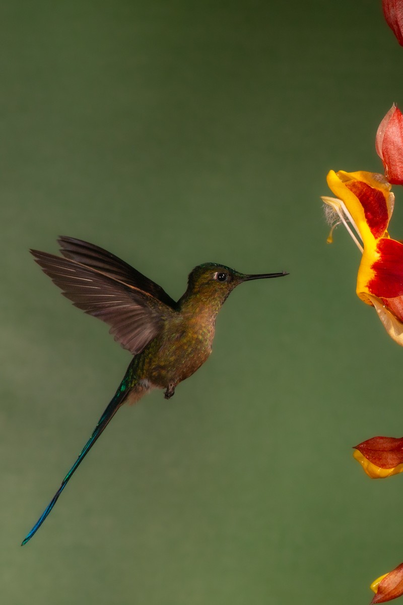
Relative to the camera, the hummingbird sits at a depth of 0.38 m.
